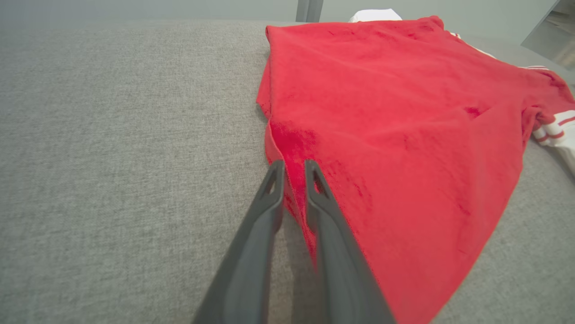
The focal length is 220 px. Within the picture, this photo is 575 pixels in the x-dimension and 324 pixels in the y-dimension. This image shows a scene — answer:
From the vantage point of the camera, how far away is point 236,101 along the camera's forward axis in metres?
0.167

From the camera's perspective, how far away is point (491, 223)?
12.9 cm

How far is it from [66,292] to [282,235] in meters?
0.096

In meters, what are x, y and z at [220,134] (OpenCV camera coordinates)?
(-0.044, -0.013, 0.145)

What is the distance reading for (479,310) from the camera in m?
0.104

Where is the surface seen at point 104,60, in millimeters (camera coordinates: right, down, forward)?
(-160, -82, 185)

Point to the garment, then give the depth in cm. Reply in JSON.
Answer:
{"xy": [404, 112], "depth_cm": 17.7}

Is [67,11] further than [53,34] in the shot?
Yes

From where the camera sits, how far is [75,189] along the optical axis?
11.1 cm

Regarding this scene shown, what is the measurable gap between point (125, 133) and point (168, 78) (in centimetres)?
6.3

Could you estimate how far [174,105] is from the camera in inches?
6.19

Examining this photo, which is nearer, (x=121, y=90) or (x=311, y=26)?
(x=121, y=90)

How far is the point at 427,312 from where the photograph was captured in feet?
0.320

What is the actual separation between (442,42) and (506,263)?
282mm

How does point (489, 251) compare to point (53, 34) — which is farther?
point (53, 34)

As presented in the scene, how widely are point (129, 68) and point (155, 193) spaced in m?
0.130

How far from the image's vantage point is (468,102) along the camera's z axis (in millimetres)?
198

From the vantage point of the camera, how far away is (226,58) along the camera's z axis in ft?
0.678
